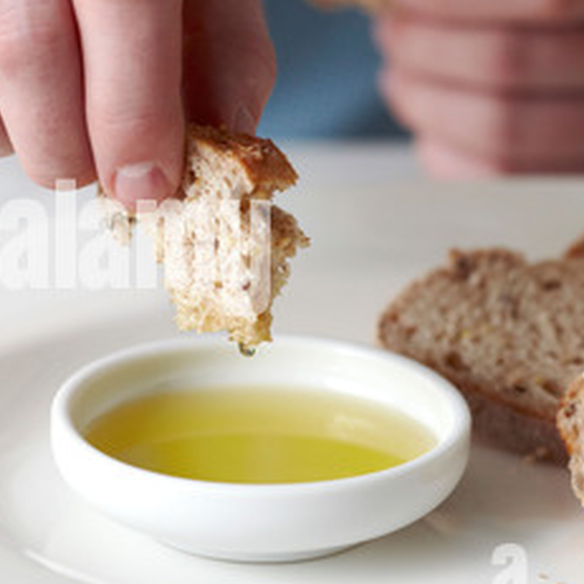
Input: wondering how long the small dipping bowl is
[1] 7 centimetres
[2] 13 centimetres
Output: 1
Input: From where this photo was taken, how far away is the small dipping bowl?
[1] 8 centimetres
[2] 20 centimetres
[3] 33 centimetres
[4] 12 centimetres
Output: 3
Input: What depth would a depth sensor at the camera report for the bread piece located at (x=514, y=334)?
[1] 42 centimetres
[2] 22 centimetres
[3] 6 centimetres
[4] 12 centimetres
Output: 1
